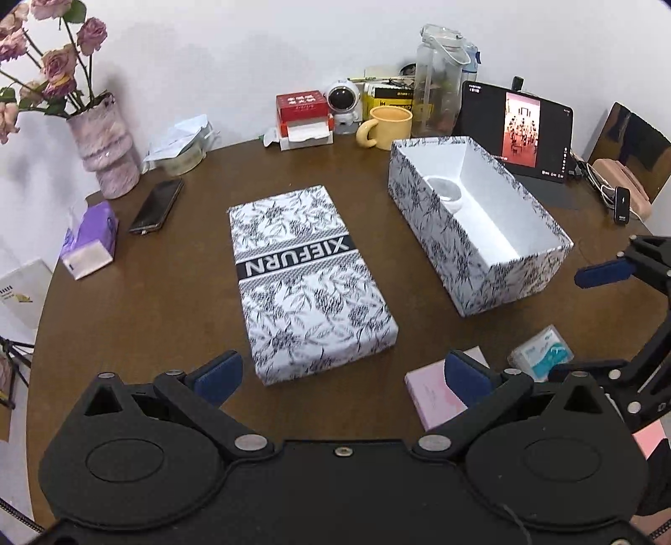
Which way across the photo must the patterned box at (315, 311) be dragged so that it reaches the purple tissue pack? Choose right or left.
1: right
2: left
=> 2
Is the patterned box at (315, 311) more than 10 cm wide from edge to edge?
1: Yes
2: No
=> 1
